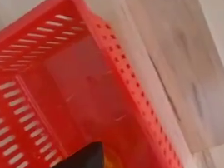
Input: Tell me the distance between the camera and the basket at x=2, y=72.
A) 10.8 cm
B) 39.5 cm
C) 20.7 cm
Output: C
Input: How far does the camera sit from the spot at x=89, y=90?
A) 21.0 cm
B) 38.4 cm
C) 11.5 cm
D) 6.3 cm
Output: A
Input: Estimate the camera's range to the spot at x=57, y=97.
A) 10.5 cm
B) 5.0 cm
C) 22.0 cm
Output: C
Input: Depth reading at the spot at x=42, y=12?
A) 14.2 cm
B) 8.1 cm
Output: A
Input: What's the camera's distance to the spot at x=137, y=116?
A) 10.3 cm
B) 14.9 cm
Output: B
